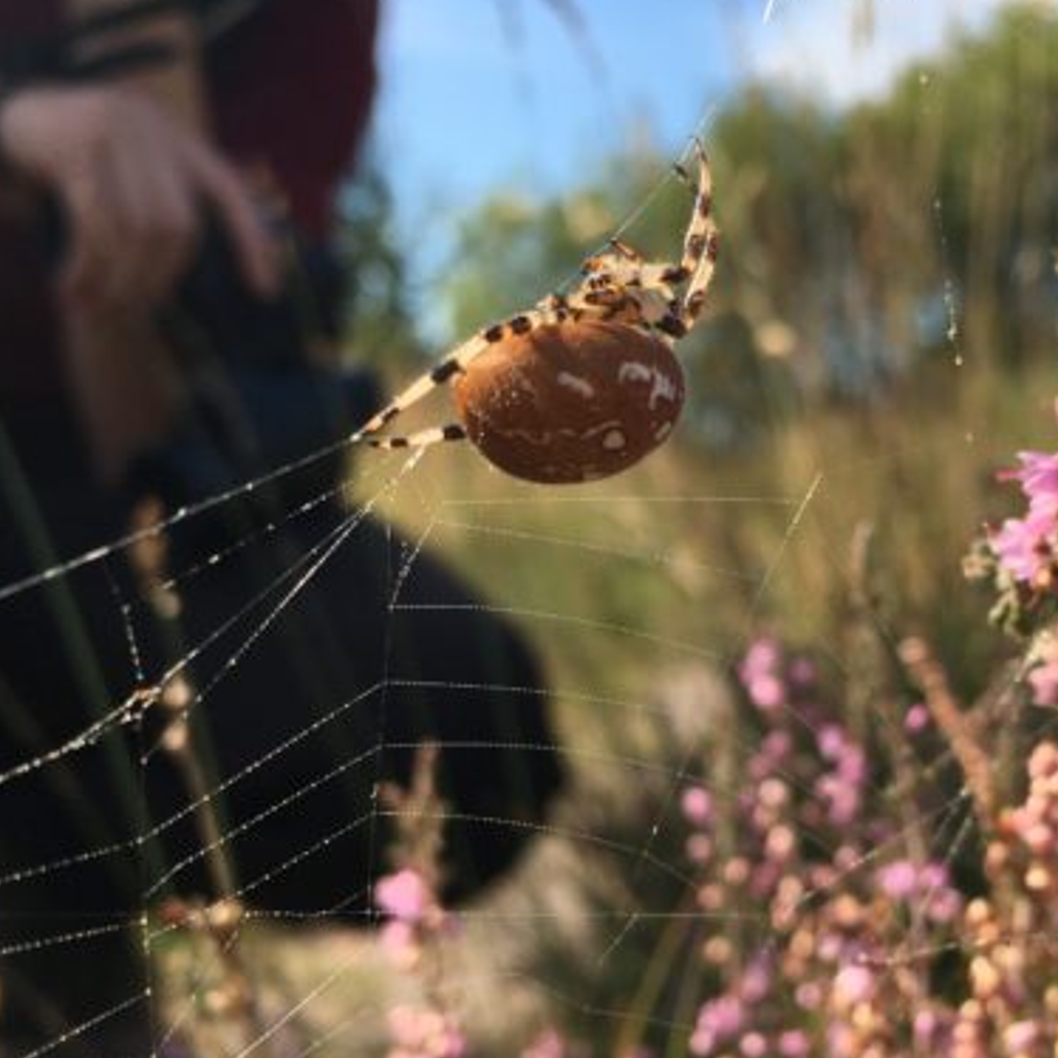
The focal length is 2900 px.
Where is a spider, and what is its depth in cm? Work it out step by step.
Location: (578, 366)
Edge pixels: (366, 445), (714, 264)
Span in pixels = √((714 - 366)² + (445 - 264)²) = 392 px
Physical span ≈ 2.6 cm
Distance from the camera = focal length × physical span / span in pixels = 2900 × 2.6 / 392 = 19.2 cm
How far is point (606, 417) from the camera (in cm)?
19.1
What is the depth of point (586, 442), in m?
0.190
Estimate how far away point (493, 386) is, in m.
0.193
